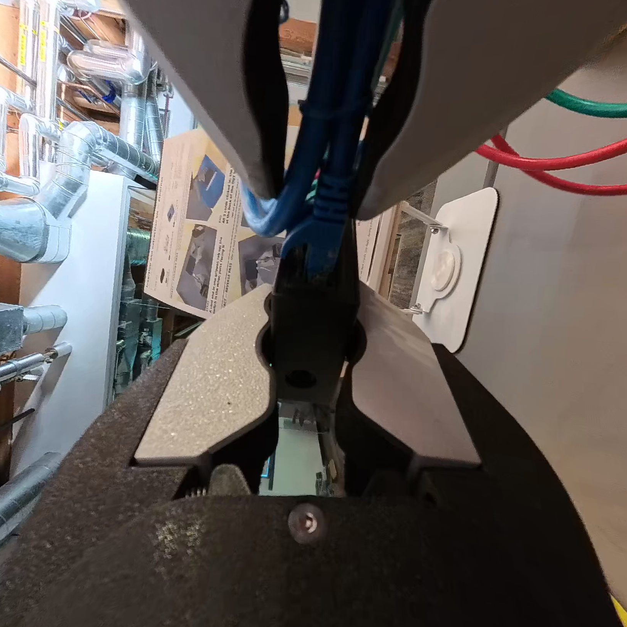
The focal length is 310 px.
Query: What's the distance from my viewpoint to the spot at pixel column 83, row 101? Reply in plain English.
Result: Looks like 314.8 centimeters.
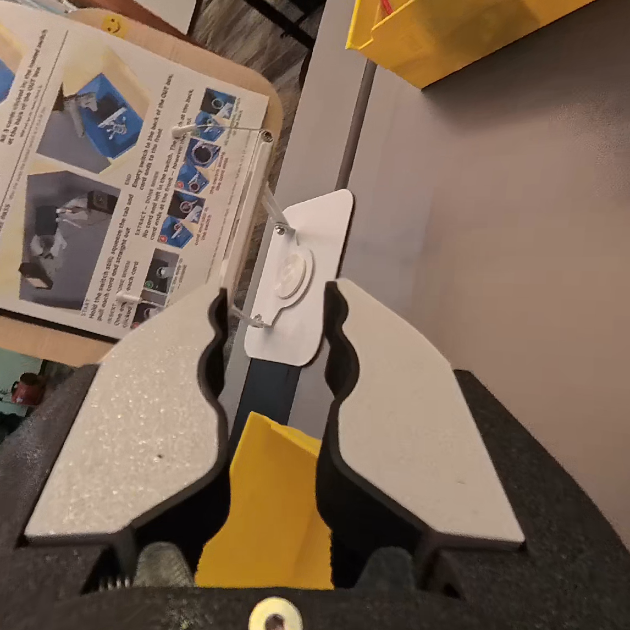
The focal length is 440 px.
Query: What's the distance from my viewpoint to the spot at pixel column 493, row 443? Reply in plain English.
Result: Looks like 8.0 centimeters.
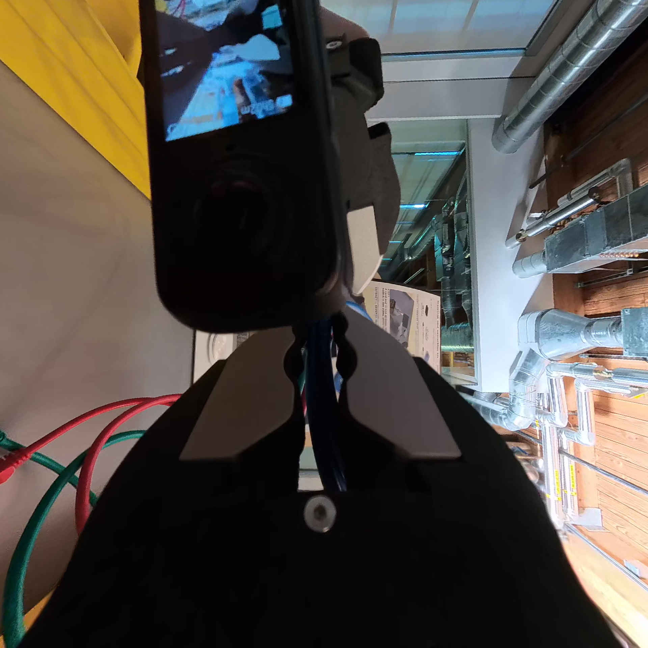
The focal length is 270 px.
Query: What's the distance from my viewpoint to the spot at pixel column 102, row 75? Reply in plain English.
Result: Looks like 20.1 centimeters.
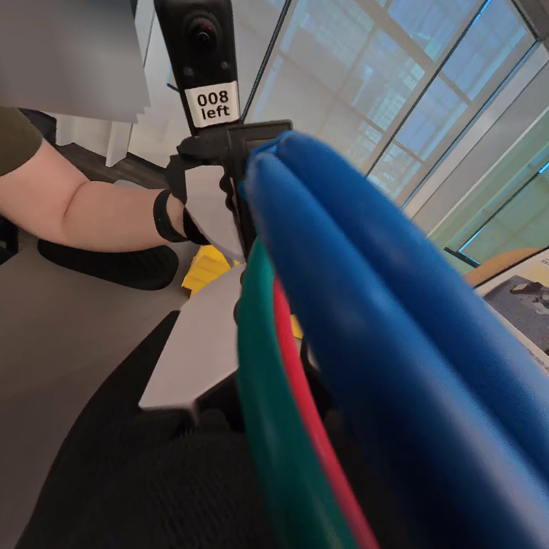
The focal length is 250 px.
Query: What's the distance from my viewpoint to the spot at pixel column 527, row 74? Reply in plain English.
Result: Looks like 250.2 centimeters.
